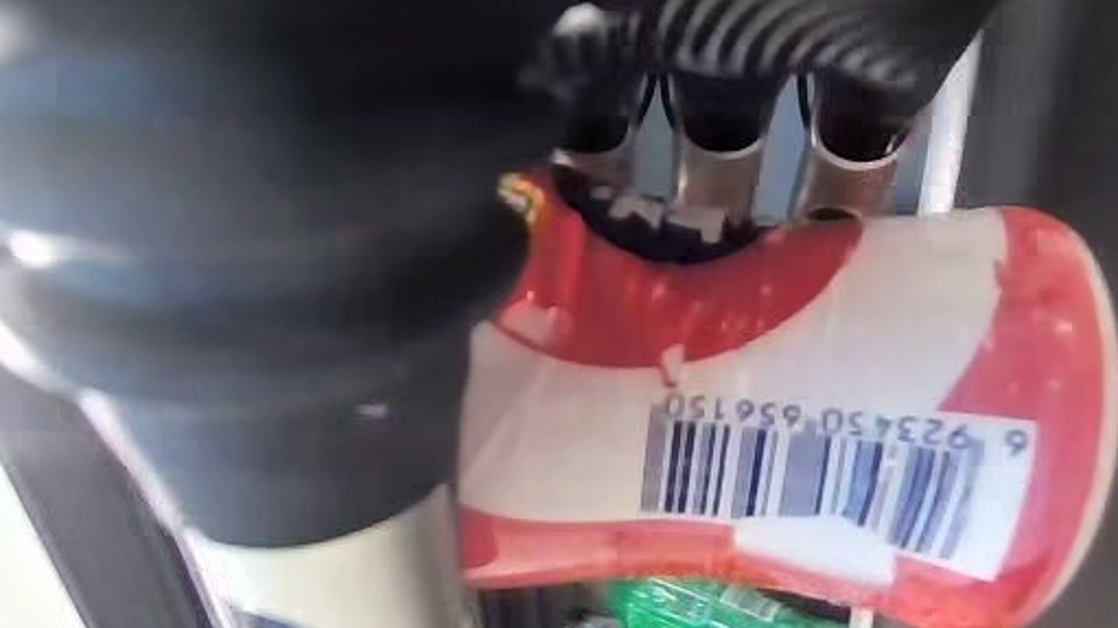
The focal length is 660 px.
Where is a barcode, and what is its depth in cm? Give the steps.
Position in the image: (906, 493)
Endpoints: (643, 468), (970, 500)
Size in pixels = sqrt((970 - 643)^2 + (500 - 468)^2) = 329 px
Actual size: about 4.0 cm
Distance from the camera = focal length * actual size / size in pixels = 660 * 4.0 / 329 = 8.0 cm
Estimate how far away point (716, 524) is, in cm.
8.9
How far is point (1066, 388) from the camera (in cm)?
7.8
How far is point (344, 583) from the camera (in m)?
0.069
